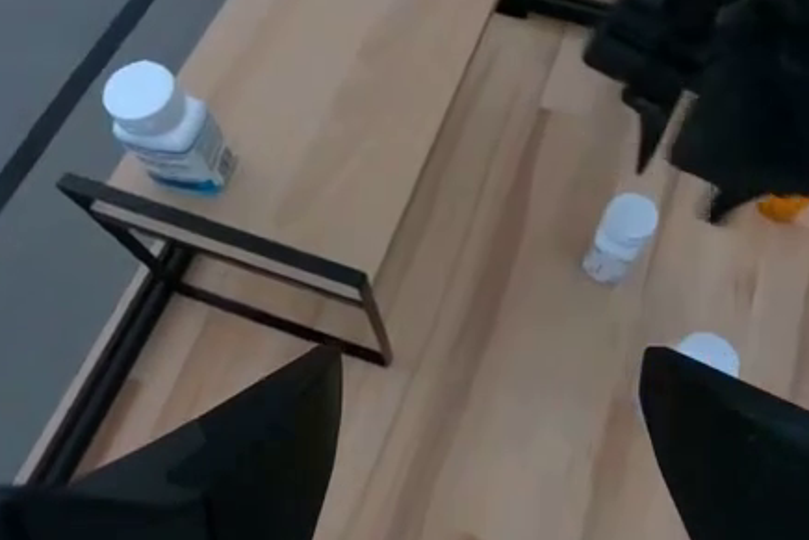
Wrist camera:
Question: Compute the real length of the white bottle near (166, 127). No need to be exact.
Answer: 3 inches.

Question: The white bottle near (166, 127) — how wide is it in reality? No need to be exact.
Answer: 2 inches.

